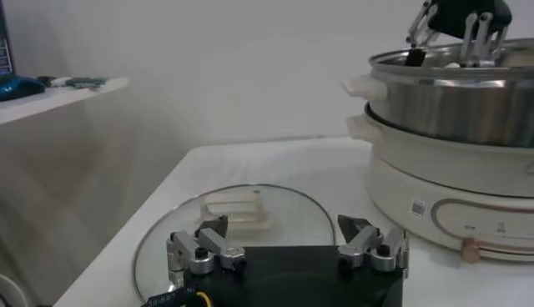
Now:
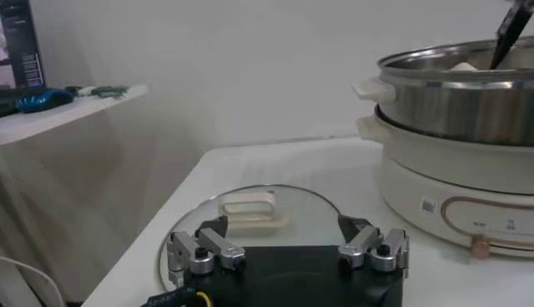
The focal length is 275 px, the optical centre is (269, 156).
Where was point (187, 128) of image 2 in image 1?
[170, 124]
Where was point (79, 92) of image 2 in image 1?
[52, 82]
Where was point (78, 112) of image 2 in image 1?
[49, 102]
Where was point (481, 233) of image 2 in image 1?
[472, 236]
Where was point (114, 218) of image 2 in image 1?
[92, 218]
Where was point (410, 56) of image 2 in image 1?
[402, 55]
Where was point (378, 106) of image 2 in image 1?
[368, 104]
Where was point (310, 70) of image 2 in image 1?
[299, 67]
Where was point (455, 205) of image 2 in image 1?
[445, 207]
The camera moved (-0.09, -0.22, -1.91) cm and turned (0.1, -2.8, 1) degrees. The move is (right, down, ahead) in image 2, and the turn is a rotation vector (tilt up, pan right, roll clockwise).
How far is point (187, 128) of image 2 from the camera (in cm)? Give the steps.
In image 1: (170, 124)
Lens distortion: small
Corrected for the turn = (170, 124) rotated by (-0.1, 2.8, -1) degrees = (184, 127)
Shift in x = 184 − 187 = -3 px, too small to triangulate
Estimated depth ≈ 78.5 cm
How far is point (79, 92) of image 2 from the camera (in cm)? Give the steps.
In image 1: (52, 82)
Lens distortion: small
Corrected for the turn = (52, 82) rotated by (-0.1, 2.8, -1) degrees = (72, 89)
Shift in x = 72 − 79 = -7 px, too small to triangulate
Estimated depth ≈ 60.4 cm
